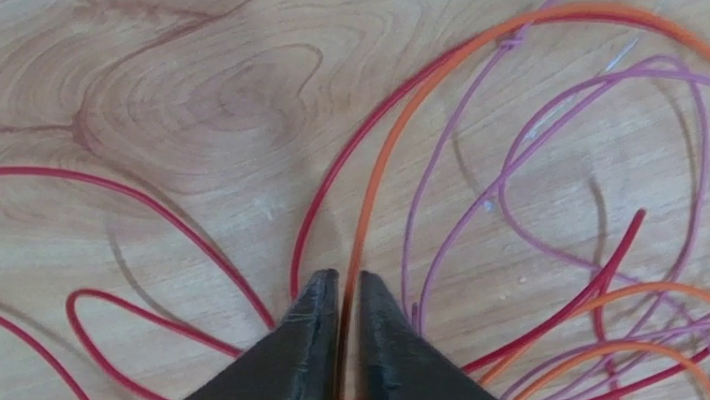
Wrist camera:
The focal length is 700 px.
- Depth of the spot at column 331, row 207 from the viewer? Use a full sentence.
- From where the picture was taken, the spot at column 331, row 207 is about 6.8 inches away.
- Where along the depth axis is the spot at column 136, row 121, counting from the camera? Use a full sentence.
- The distance between the camera and the spot at column 136, row 121 comes out to 6.6 inches.
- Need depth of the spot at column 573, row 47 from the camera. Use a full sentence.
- From where the picture was taken, the spot at column 573, row 47 is about 6.4 inches away.
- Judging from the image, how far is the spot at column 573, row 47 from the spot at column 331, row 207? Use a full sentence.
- The Euclidean distance from the spot at column 573, row 47 to the spot at column 331, row 207 measures 2.7 inches.
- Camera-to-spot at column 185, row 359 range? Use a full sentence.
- The distance between the lens and the spot at column 185, row 359 is 7.1 inches.
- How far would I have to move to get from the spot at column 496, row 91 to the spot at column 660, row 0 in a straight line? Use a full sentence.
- Measured in 3D, the distance from the spot at column 496, row 91 to the spot at column 660, row 0 is 1.7 inches.
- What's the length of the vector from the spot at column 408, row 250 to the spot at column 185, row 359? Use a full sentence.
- In the real scene, the spot at column 408, row 250 and the spot at column 185, row 359 are separated by 2.6 inches, point to point.
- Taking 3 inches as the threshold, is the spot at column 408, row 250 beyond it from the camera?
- yes
